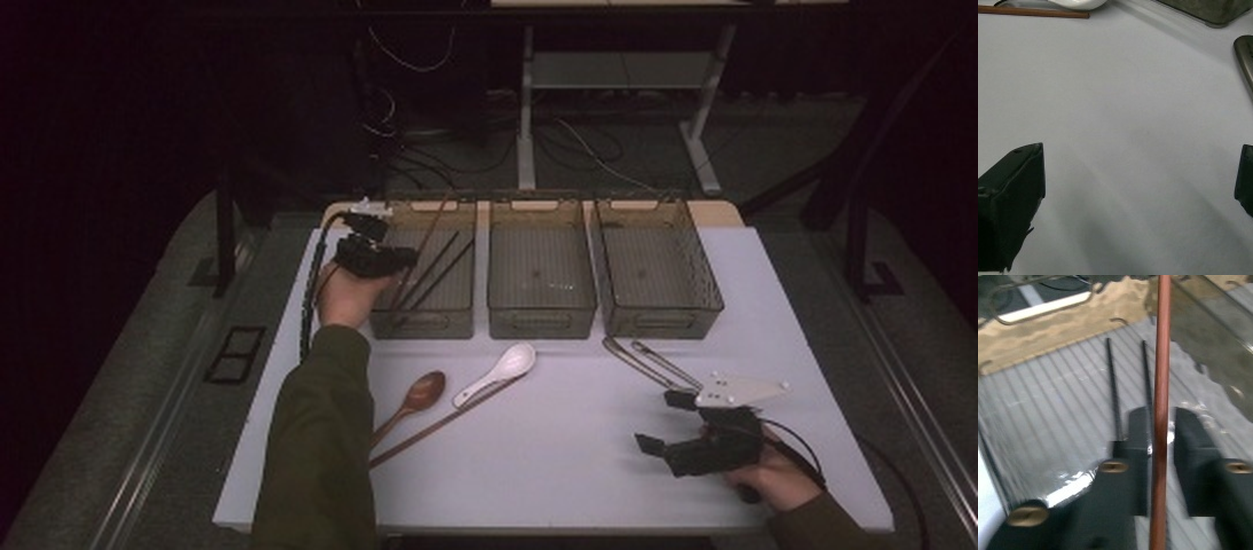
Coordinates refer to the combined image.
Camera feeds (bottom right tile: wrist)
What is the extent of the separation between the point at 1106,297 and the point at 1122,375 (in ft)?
0.253

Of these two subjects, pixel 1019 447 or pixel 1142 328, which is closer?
pixel 1019 447

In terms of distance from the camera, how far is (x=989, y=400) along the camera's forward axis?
207mm

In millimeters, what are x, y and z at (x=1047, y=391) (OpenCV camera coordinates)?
(-57, -18, 215)

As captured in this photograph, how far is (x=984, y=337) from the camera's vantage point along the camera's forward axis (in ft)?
0.678

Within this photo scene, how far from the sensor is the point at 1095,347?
0.794ft

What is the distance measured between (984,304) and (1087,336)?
91 mm

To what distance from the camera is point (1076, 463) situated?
18.3cm

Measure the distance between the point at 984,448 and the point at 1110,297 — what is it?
0.605 ft

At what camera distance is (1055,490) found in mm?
174

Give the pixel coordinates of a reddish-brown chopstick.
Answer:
(1159, 390)

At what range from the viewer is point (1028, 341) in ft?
0.743

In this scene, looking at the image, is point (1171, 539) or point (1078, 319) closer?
point (1171, 539)

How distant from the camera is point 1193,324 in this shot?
183 millimetres

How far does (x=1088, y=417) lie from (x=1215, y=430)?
0.105 meters

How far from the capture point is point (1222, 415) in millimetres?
199

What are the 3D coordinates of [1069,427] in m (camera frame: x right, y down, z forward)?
(-0.036, 0.012, 0.198)

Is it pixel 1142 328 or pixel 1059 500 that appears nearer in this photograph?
pixel 1059 500
